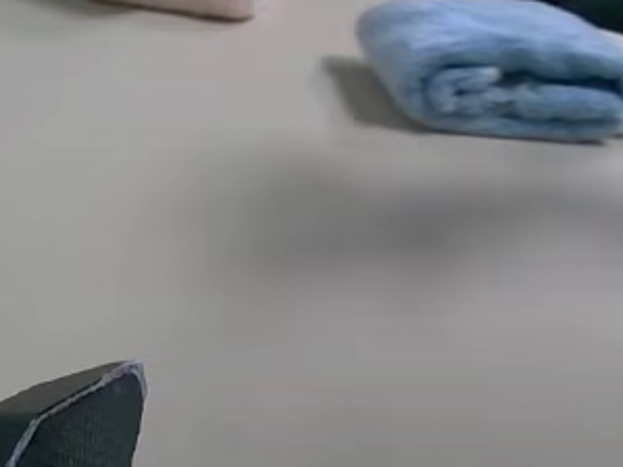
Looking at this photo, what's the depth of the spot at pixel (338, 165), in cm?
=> 38.2 centimetres.
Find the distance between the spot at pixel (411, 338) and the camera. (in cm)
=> 25.3 centimetres.
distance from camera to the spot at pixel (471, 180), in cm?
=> 38.5 centimetres.
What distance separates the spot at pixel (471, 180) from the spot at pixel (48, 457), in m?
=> 0.329 metres.
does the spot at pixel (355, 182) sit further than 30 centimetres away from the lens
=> Yes.
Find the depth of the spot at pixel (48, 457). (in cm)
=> 7.5 centimetres.
